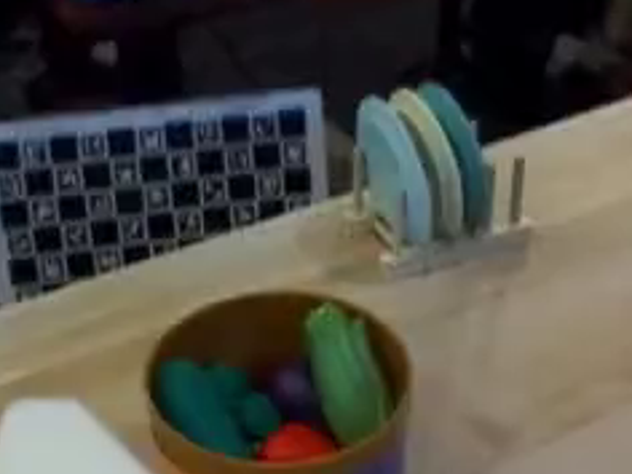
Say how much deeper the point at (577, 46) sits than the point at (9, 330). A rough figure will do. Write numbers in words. One hundred eighty-four centimetres.
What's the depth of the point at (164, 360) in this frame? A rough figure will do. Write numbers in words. Fifty-two centimetres.
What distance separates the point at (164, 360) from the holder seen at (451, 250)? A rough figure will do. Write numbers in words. Thirty centimetres.
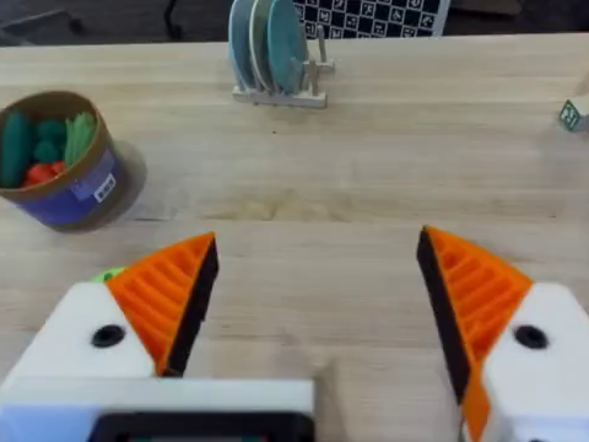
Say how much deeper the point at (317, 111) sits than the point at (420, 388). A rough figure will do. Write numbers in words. Eighteen centimetres.
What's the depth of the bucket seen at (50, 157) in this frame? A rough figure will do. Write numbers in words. Fifty-one centimetres.
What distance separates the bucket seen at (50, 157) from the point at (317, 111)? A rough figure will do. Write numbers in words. Thirty-two centimetres.
